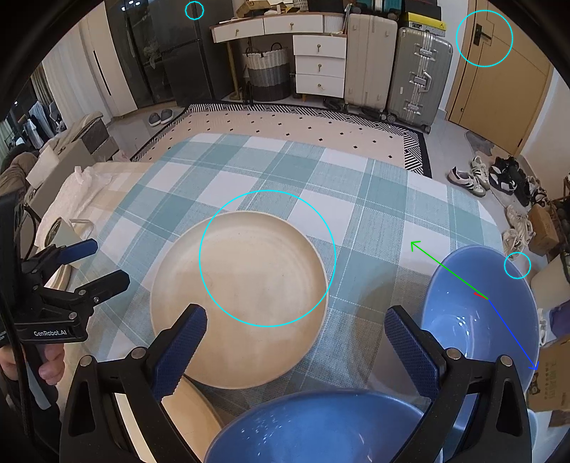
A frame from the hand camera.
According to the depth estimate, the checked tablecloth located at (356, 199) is 33 centimetres from the camera.
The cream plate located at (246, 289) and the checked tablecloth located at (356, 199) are 21 centimetres apart.
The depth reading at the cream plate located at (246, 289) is 27 centimetres.
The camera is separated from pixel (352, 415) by 13 centimetres.
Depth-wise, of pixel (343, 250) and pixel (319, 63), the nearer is pixel (343, 250).
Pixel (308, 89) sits 145 centimetres from the camera.
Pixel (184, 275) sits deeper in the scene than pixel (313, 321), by 4 centimetres.
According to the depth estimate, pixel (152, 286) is 25 centimetres from the camera.
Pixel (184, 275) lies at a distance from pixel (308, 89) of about 179 centimetres.
